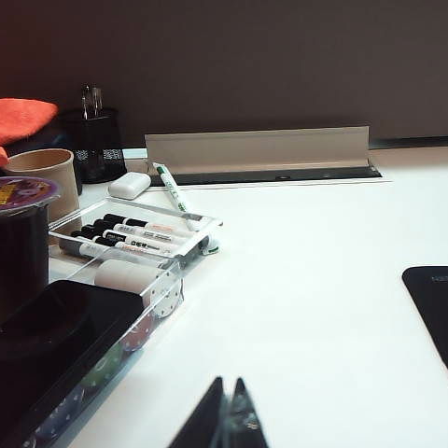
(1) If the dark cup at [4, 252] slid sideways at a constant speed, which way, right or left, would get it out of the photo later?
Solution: right
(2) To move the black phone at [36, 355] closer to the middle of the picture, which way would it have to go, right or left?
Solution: right
